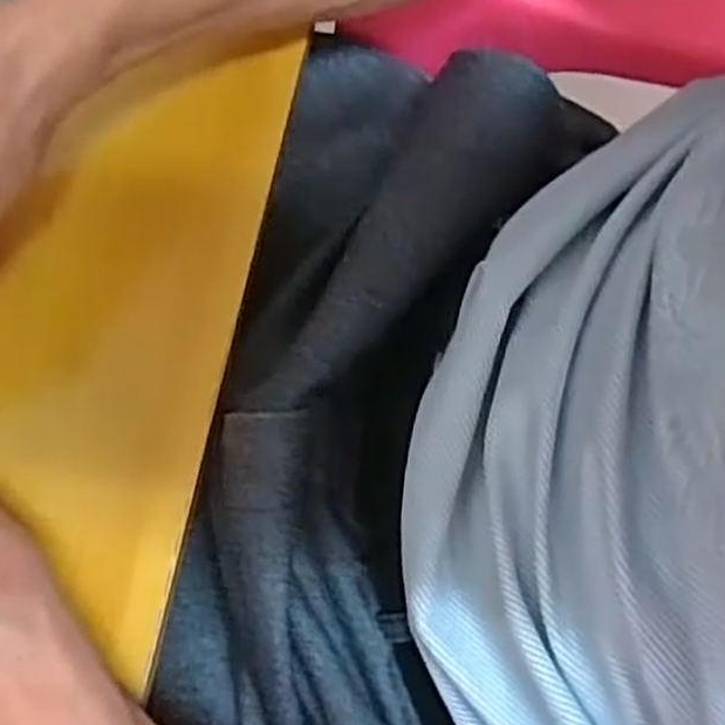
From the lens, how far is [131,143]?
37.0cm

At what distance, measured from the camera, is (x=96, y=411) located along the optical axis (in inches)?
13.88

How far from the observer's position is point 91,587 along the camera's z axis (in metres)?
0.321

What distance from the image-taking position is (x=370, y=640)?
356 mm

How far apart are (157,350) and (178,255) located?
4.0cm

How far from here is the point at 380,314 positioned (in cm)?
34.8

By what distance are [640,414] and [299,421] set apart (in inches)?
4.61

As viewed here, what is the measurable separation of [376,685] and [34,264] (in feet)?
0.708

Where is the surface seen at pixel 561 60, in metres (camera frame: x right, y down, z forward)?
(0.094, -0.145, 0.445)

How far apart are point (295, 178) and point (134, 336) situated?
4.04 inches

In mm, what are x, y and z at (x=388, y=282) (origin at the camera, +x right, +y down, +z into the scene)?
(9, -31, 354)

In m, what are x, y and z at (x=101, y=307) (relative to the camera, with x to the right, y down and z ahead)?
(-0.107, -0.022, 0.366)

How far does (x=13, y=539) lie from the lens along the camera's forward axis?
0.906 ft

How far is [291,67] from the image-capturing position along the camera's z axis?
0.396 meters

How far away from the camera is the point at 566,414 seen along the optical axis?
30.0cm

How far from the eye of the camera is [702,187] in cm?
28.8
